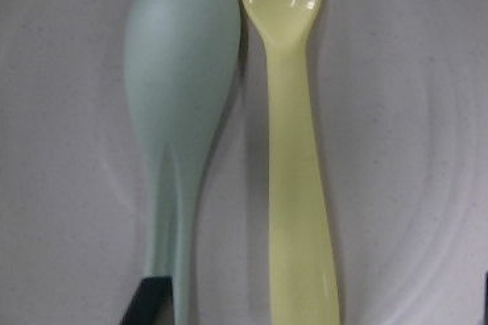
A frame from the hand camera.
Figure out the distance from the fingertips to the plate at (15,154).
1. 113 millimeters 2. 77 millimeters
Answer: 1
